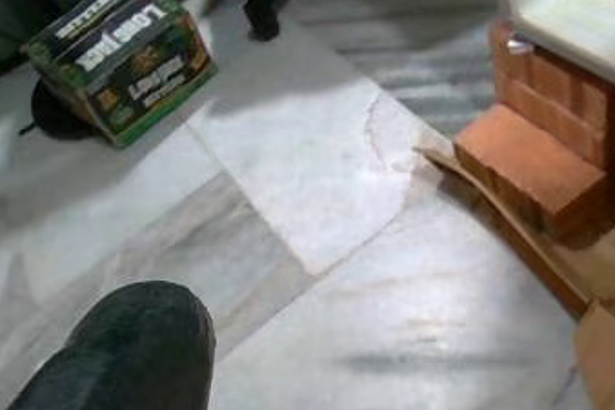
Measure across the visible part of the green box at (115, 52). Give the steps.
Actual size: about 24.5 cm
Endpoints: (78, 4), (165, 117)
Size in pixels = sqrt((165 - 78)^2 + (117 - 4)^2) = 143 px
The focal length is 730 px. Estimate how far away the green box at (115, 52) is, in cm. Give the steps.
Distance from the camera = focal length * actual size / size in pixels = 730 * 24.5 / 143 = 125.1 cm
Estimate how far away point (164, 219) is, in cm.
116.9
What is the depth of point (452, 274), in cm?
98.1
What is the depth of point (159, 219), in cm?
117.2
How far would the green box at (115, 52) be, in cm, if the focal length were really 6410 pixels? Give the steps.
Distance from the camera = focal length * actual size / size in pixels = 6410 * 24.5 / 143 = 1098.2 cm
